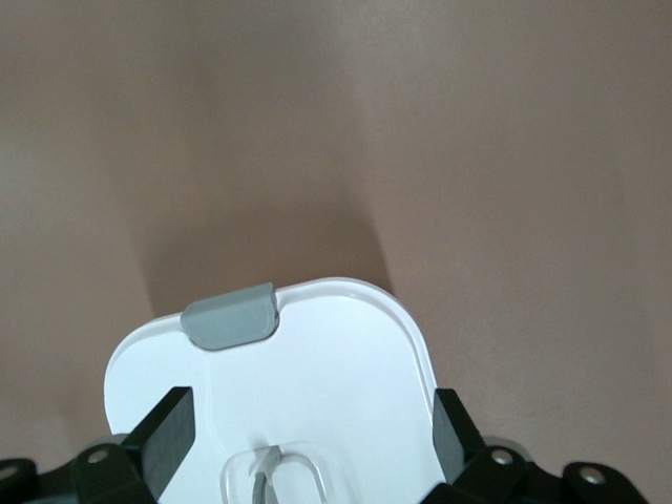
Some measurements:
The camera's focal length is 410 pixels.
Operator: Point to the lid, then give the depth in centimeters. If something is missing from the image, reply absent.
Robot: <315, 368>, 26.6 cm
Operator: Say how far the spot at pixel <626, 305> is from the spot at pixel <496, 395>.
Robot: The direct distance between the spot at pixel <626, 305> and the spot at pixel <496, 395> works out to 15.1 cm.
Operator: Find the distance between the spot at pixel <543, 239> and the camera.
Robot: Relative to the camera, the spot at pixel <543, 239> sits at a depth of 38.7 cm.
